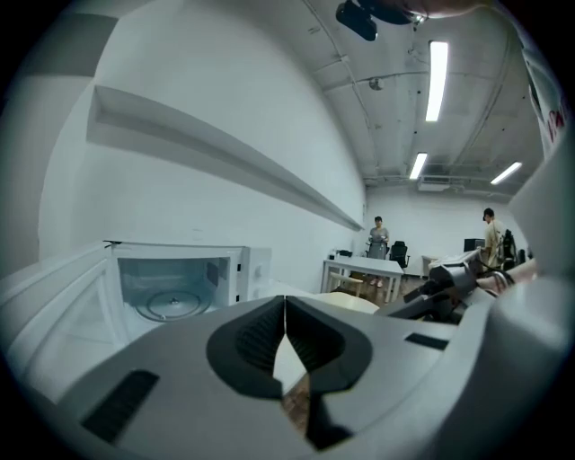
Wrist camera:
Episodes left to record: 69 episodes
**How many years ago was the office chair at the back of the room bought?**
The photo can't show when the chair was bought, so I can't tell.

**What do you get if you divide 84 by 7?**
12

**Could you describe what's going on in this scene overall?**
A wide-angle view shows a bright, white-walled room with strip lights on the ceiling and a gripper's dark jaws in the foreground. An appliance with its door open sits on the left, while two people stand in the background near tables and chairs.

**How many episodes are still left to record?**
69 episodes

**Depth estimate for the microwave at column 175, row 287, please.**
In camera coordinates, the microwave at column 175, row 287 has a depth of 1.4 ft.

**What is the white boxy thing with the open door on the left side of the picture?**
It's a microwave with a round turntable inside.

